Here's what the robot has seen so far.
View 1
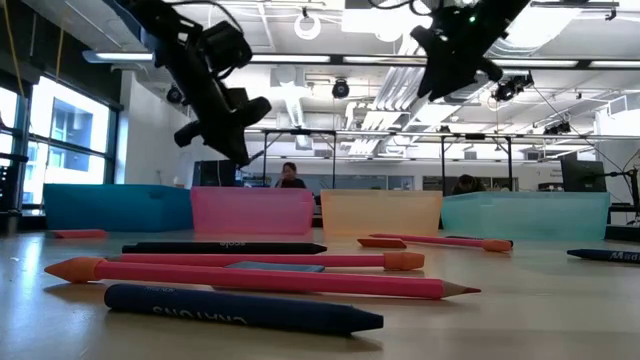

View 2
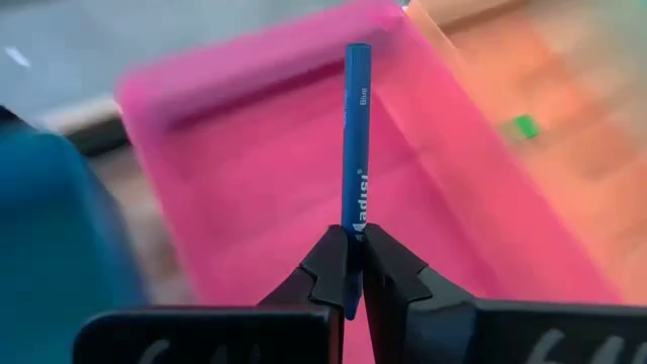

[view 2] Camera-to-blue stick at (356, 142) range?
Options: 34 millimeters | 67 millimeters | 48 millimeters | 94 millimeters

94 millimeters

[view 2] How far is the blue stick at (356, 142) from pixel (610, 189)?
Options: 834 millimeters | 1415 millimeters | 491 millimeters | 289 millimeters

289 millimeters

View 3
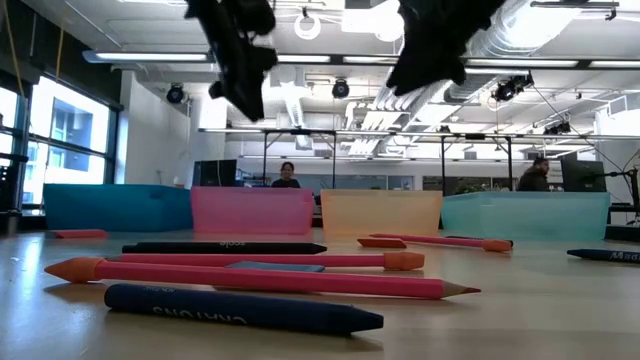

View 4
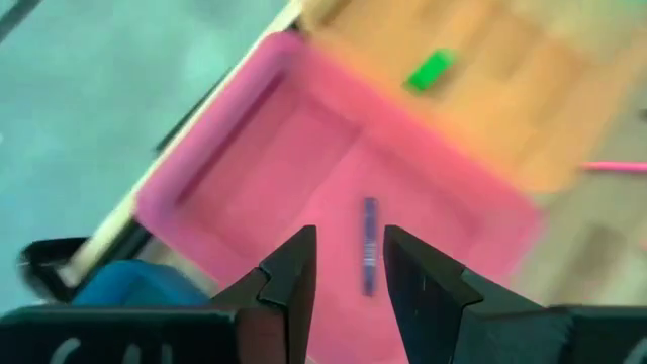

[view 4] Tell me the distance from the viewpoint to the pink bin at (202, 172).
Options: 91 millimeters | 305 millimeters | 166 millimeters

305 millimeters

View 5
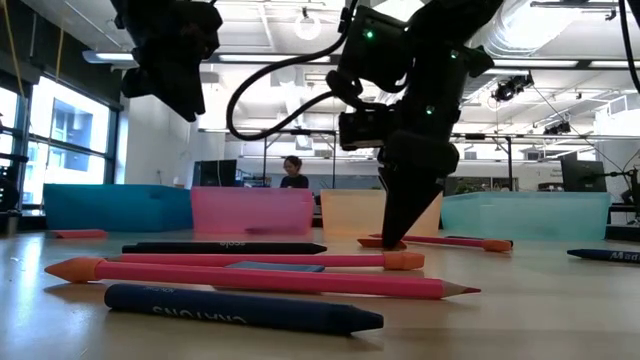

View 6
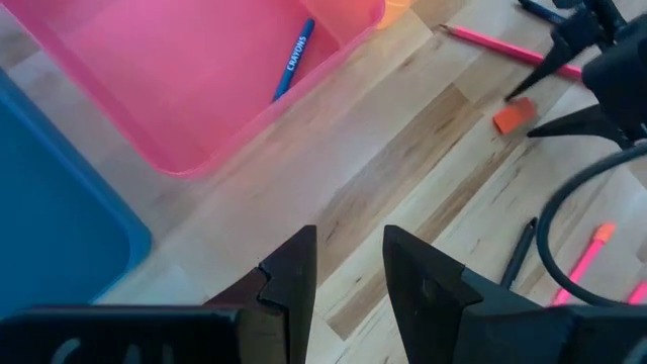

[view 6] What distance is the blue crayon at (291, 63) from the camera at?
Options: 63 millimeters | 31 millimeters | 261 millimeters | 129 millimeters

261 millimeters

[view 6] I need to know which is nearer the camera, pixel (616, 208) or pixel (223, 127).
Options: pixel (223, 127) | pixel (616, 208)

pixel (223, 127)

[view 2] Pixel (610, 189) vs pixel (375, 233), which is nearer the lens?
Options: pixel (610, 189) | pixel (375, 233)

pixel (375, 233)

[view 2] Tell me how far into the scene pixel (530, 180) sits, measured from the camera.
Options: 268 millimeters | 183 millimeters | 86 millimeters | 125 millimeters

183 millimeters

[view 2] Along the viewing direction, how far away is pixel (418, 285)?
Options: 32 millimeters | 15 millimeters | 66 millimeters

66 millimeters

